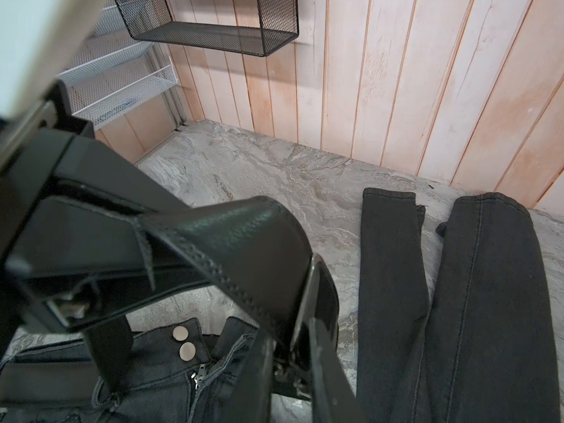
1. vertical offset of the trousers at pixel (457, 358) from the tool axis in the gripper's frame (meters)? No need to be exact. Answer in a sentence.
For the arm to point straight at the trousers at pixel (457, 358), its up/down shift in the tool frame is 0.22 m down.
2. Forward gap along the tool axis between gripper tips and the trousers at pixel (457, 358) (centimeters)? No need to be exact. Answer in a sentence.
In the gripper's forward direction, the gap from the tips to the trousers at pixel (457, 358) measures 13 cm.
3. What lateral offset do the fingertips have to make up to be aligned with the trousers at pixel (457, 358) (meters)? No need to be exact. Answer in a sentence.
For the fingers to line up with the trousers at pixel (457, 358), the hand should shift 0.20 m right.
